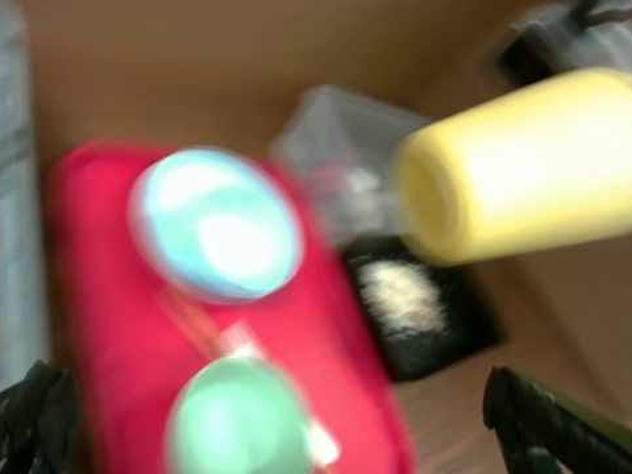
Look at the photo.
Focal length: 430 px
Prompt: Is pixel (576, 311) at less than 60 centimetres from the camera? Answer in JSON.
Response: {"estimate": false}

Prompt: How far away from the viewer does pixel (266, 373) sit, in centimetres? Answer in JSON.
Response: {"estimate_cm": 37.2}

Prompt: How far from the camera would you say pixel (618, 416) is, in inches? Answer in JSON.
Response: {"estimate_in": 32.2}

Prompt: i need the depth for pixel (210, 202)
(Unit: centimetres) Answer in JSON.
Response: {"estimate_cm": 46.7}

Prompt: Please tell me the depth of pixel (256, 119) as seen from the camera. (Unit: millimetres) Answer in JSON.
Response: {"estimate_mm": 614}

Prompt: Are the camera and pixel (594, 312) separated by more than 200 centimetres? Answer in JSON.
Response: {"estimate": false}

